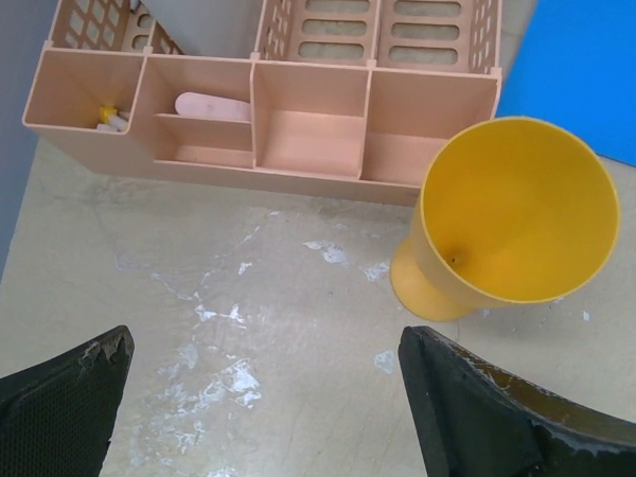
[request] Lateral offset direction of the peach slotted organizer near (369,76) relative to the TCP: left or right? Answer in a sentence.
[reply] That's right.
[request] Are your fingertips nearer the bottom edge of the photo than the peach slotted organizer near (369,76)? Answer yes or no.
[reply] Yes.
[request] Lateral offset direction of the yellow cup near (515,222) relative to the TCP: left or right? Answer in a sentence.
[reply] That's right.
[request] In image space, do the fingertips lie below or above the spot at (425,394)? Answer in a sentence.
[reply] In the picture, the fingertips are above the spot at (425,394).
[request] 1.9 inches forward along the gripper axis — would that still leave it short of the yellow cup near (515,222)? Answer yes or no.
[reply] yes
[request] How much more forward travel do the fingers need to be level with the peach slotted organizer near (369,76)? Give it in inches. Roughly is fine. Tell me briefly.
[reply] 8 inches along the approach axis.
